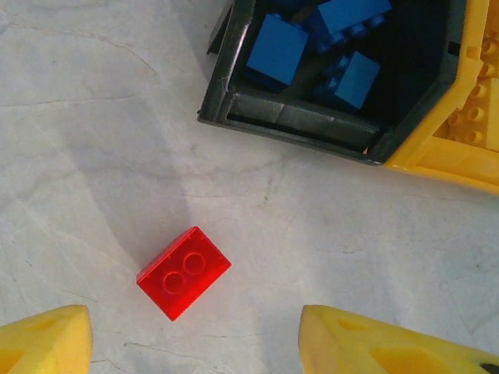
Vertical TCP aim correction toward the blue brick at (280, 44) (wrist cam)	up
end effector lateral offset to the red lego	left 6 millimeters
the blue brick at (280, 44) left or right of hand	right
viewer distance to the blue brick at (280, 44)	246 millimeters
depth at the red lego	225 millimeters
